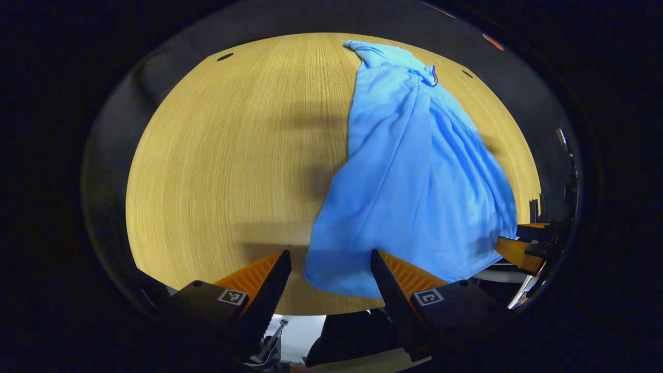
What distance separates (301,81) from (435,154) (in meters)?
0.226

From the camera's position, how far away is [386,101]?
0.586 feet

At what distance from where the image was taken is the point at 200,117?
0.579 feet

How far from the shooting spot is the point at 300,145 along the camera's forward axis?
168 mm

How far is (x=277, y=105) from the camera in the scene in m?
0.186

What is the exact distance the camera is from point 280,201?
0.509 ft

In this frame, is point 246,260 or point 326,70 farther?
point 326,70

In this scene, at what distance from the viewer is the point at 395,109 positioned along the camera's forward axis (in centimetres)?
17.4

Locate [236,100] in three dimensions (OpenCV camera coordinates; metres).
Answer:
(-0.146, -0.156, 0.188)

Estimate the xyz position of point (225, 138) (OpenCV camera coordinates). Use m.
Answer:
(-0.134, -0.075, 0.169)

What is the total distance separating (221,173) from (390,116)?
0.210 metres

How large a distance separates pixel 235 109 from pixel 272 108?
60mm

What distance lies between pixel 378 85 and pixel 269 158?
195 mm

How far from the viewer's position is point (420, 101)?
17.8 cm

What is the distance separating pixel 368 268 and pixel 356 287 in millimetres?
25

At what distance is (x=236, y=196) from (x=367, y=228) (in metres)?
0.136

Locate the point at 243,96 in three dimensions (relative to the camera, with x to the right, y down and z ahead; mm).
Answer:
(-137, -165, 191)

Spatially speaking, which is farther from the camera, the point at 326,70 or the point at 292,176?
the point at 326,70

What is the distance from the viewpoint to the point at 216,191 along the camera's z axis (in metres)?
0.153

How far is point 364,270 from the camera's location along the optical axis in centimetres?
13.6
